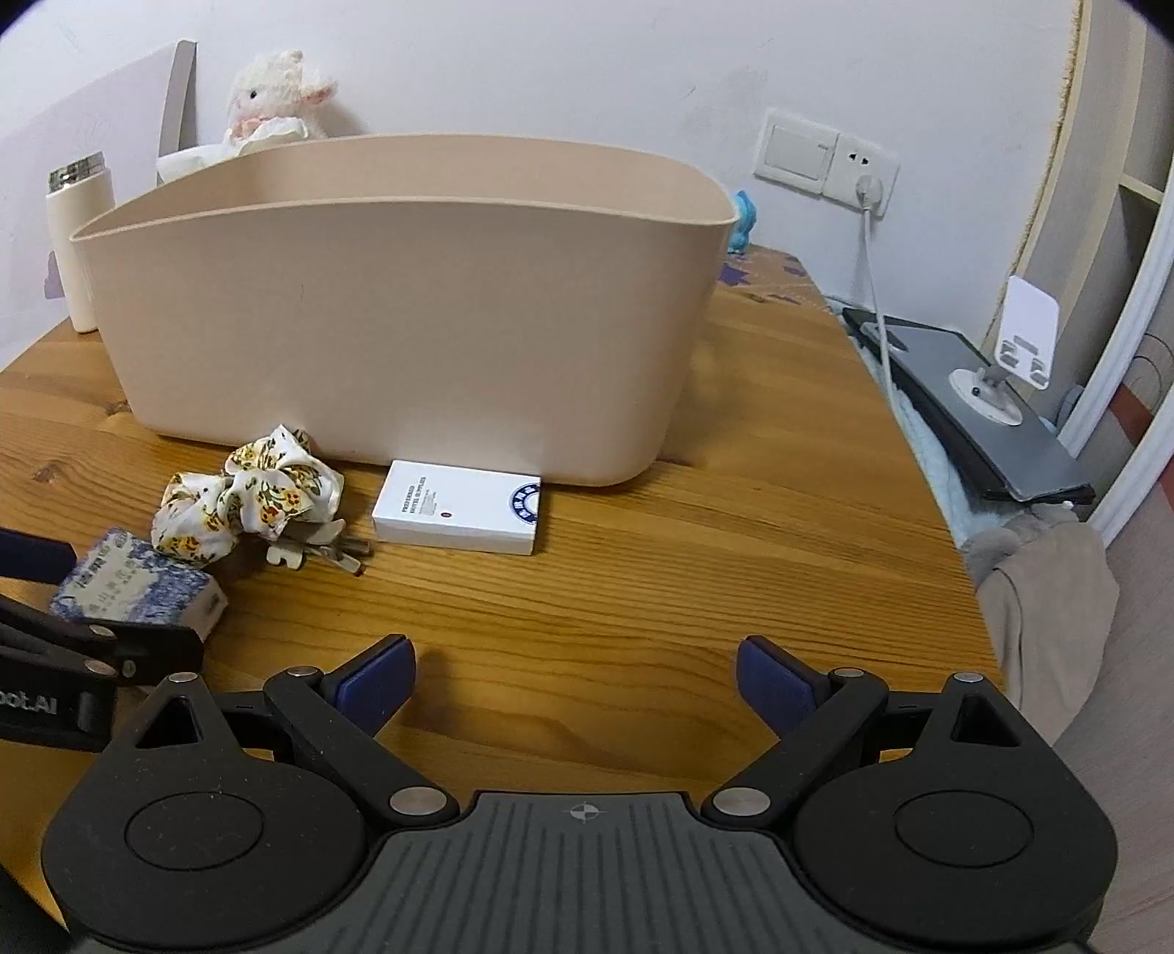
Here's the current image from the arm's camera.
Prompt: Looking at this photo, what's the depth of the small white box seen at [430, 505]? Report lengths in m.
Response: I'd say 0.195 m.

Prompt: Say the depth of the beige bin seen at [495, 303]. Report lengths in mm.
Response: Depth: 156 mm.

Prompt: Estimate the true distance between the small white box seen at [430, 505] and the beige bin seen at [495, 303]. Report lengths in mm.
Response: The distance is about 77 mm.

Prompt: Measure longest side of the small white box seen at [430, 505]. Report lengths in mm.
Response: Around 60 mm, longest side.

